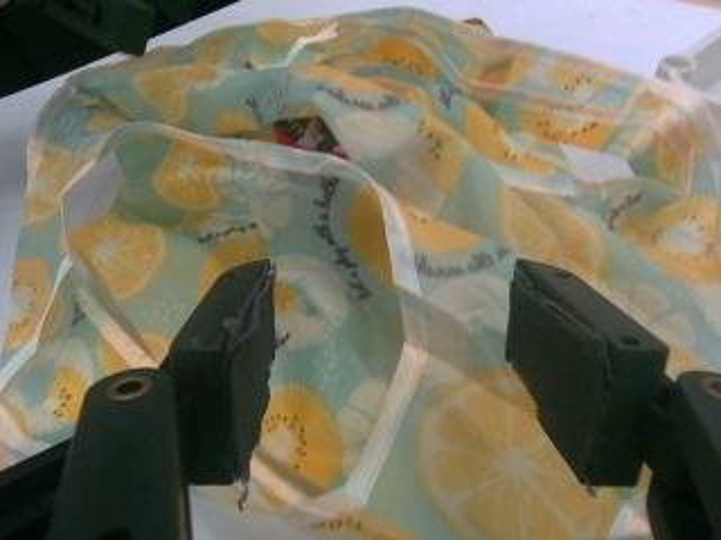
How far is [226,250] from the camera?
196mm

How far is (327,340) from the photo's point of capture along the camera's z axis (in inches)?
6.63

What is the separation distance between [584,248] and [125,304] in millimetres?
177

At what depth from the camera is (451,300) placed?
142 mm

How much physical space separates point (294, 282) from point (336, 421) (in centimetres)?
5.0

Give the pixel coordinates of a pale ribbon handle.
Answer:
(393, 246)

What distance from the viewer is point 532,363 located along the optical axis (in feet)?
0.294

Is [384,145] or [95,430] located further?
[384,145]

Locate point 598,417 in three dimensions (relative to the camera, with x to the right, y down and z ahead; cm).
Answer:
(3.4, 2.1, 7.1)

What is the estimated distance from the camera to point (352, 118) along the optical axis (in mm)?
172

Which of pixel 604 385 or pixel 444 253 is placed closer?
pixel 604 385

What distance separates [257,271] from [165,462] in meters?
0.047

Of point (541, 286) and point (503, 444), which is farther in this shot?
point (503, 444)

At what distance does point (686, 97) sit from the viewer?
20.6 cm

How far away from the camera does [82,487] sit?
49 millimetres

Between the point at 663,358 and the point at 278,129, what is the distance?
0.510 ft

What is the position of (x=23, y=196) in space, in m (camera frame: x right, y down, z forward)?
(-0.219, -0.048, 0.312)

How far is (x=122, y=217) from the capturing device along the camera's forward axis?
0.680 ft
